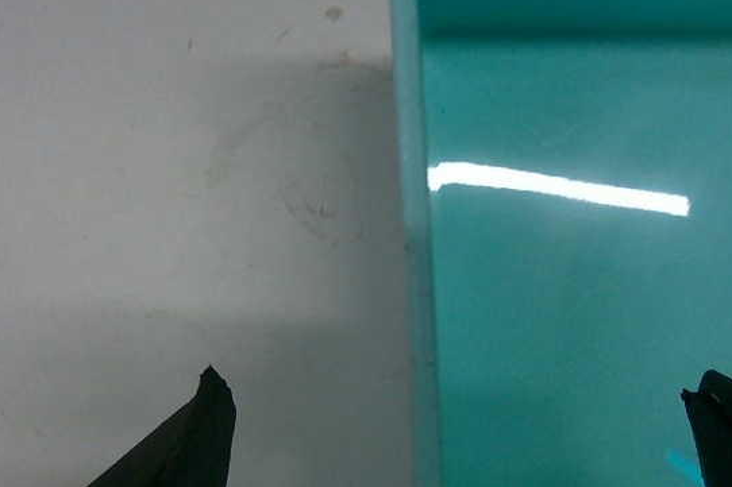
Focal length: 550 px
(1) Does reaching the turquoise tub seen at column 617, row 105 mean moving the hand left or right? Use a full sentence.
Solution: In the photo, the turquoise tub seen at column 617, row 105 is found to the right of the gripper.
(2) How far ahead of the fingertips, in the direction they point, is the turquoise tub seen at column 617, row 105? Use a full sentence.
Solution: Measured along the approach axis, the fingertips are short of the turquoise tub seen at column 617, row 105 by 11.2 cm.
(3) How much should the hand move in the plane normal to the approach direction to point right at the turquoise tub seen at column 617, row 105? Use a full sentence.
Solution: The sideways and vertical offset from the gripper's axis to the turquoise tub seen at column 617, row 105 is 6.0 cm to the right and 2.7 cm up.
